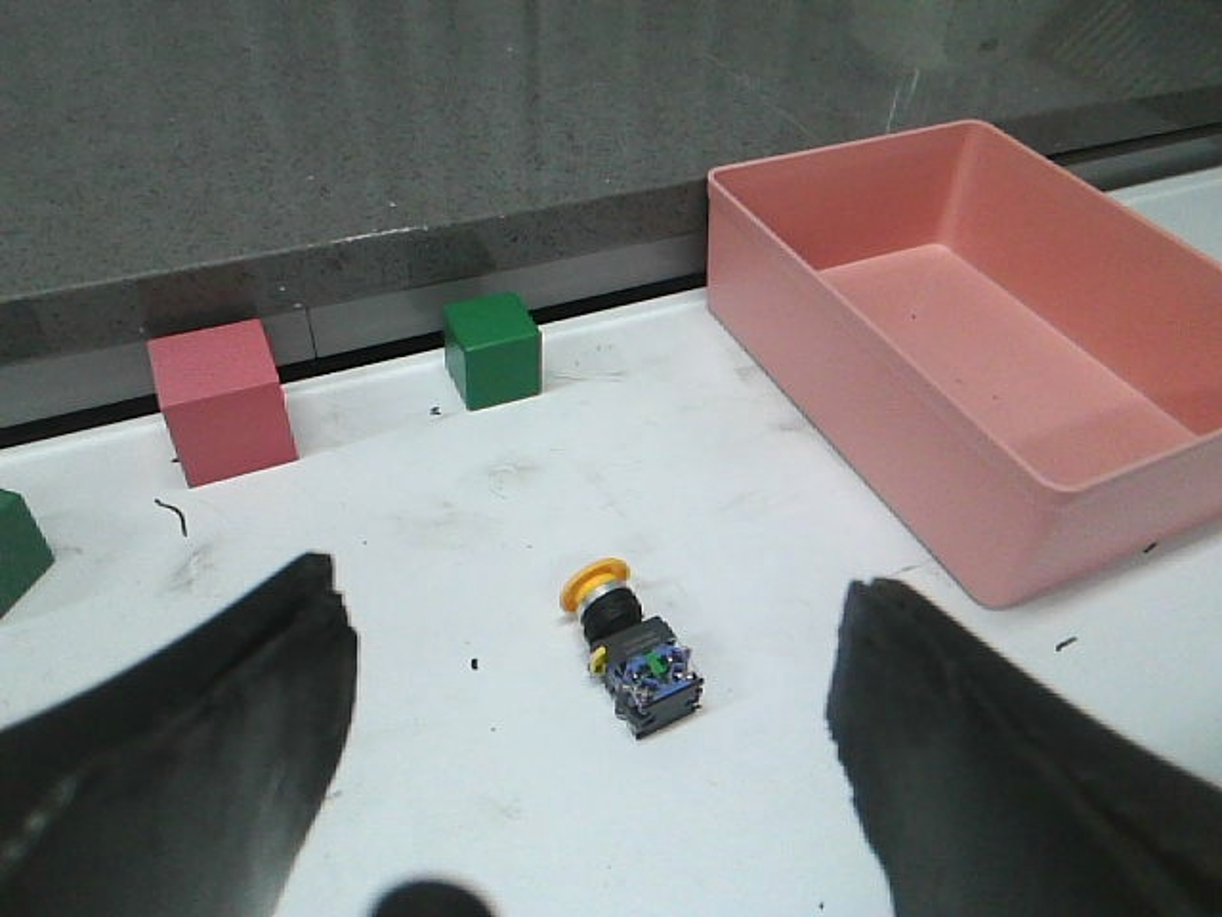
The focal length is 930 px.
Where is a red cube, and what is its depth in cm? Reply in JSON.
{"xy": [214, 373], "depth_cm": 49.6}
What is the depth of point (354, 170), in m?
0.599
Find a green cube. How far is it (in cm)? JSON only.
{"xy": [493, 342], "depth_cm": 54.8}
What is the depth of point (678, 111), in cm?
69.6
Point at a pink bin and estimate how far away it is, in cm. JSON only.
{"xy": [999, 339], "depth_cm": 65.6}
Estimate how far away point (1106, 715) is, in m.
0.433
